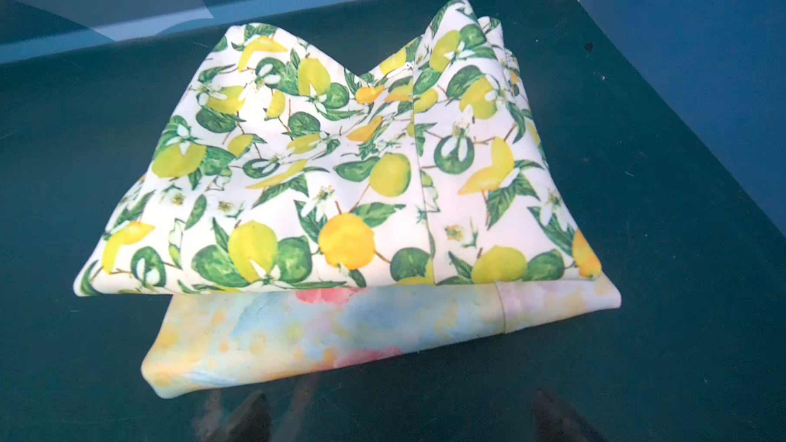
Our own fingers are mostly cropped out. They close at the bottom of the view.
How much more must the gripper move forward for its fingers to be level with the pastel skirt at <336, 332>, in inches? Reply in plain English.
The approach depth from the fingertips to the pastel skirt at <336, 332> is about 1.6 in.
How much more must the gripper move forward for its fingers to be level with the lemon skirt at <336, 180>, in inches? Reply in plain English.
The approach depth from the fingertips to the lemon skirt at <336, 180> is about 2.8 in.
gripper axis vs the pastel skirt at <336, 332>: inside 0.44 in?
Nope.
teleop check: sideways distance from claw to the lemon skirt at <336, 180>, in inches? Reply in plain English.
The side-to-side move that centers the gripper on the lemon skirt at <336, 180> is 1.0 in to the left.
